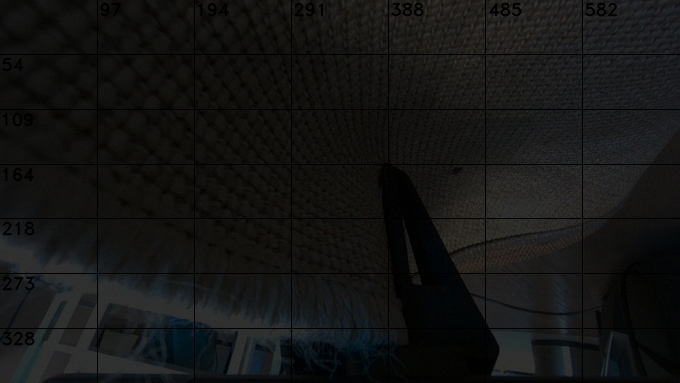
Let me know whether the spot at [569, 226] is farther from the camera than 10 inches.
no

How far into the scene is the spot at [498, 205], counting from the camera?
The z-distance from the camera to the spot at [498, 205] is 6.3 inches.

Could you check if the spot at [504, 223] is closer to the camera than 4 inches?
no

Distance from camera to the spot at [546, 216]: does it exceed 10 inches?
no

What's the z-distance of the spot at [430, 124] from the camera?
Along the camera's viewing axis, the spot at [430, 124] is 4.9 inches out.

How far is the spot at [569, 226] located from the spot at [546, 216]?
A straight line from the spot at [569, 226] to the spot at [546, 216] would be 0.7 inches long.

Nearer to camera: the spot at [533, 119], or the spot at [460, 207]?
In the depth comparison of the spot at [533, 119] and the spot at [460, 207], the closer one is the spot at [533, 119].

